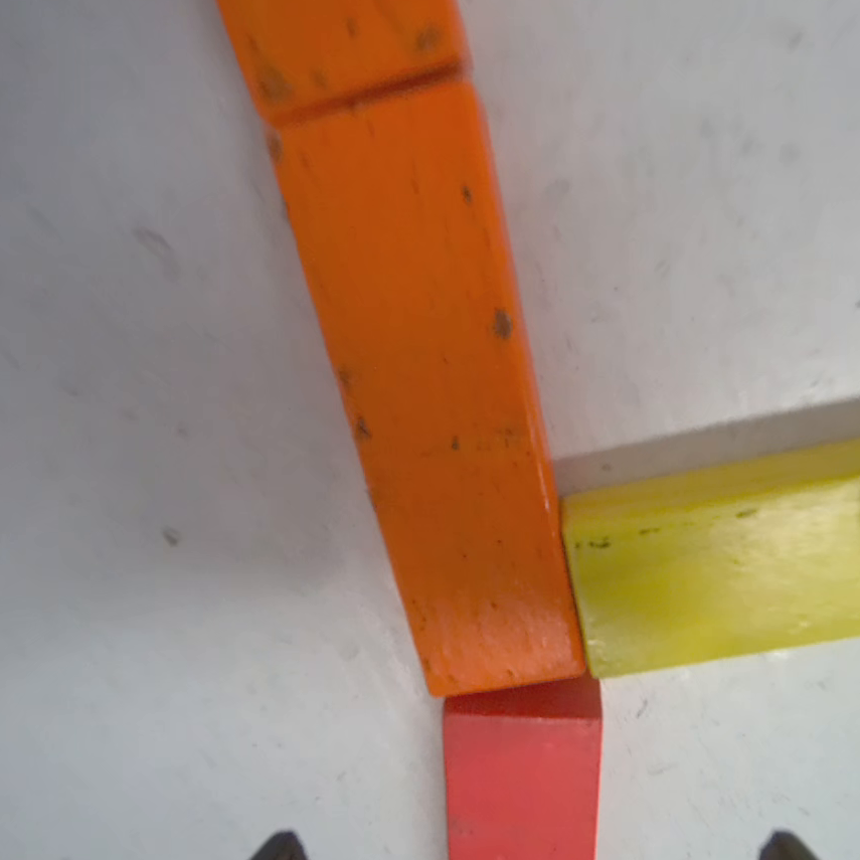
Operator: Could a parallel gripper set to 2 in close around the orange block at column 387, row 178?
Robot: yes
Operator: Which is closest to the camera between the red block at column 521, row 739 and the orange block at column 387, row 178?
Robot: the orange block
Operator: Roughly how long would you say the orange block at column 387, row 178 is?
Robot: approx. 8.8 cm
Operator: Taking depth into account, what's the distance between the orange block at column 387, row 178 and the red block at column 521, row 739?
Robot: approx. 9.1 cm
